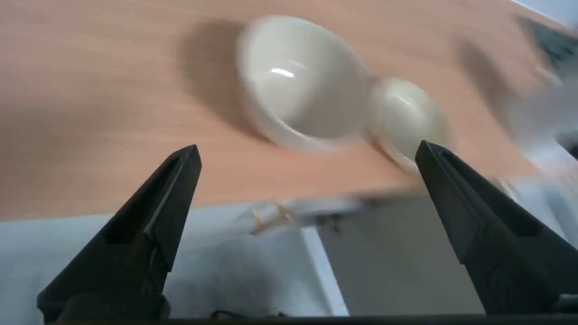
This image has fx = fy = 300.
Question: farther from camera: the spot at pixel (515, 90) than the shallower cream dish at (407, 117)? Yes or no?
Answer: Yes

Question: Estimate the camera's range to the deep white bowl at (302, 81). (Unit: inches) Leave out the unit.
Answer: 14

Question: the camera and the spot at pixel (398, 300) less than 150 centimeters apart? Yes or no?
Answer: Yes

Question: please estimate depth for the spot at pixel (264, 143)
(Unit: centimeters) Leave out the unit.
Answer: 33

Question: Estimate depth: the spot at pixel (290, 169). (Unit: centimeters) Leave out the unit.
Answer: 33

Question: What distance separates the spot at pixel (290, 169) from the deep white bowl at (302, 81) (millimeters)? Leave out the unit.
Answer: 109

